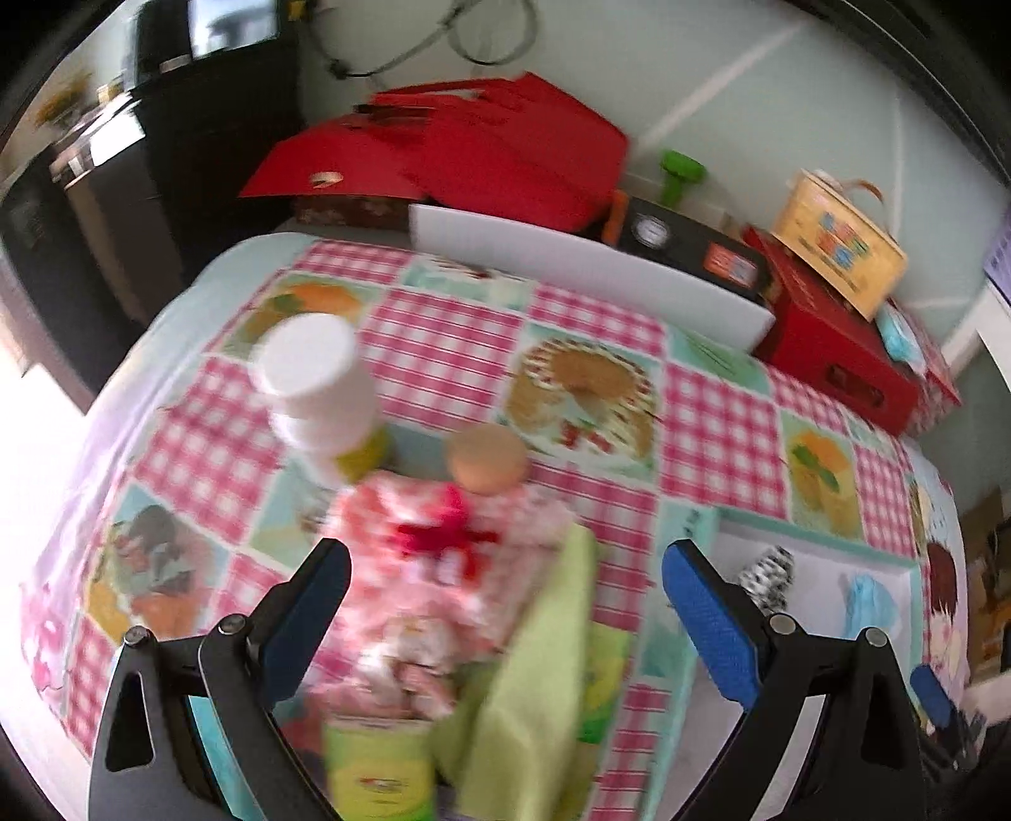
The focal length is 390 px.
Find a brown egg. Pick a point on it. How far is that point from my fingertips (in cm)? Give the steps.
Where the fingertips would meet: pixel (503, 535), depth ≈ 13.1 cm
Brown egg: pixel (487, 458), depth ≈ 23.1 cm
Forward = object depth - fingertip depth = 23.1 - 13.1 = 10.0 cm
Right of the fingertips ≈ -1.0 cm
Down from the fingertips ≈ -2.0 cm
Straight-line distance = √(forward² + right² + down²) = √(10.0² + (-1.0)² + (-2.0)²) = 10.2 cm
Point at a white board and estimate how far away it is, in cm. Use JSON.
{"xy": [588, 278], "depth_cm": 37.0}
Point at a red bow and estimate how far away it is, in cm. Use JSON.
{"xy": [448, 533], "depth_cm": 16.7}
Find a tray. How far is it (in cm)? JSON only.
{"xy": [816, 544], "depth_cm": 21.2}
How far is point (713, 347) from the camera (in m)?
0.328
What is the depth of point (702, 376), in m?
0.304
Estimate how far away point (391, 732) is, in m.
0.124
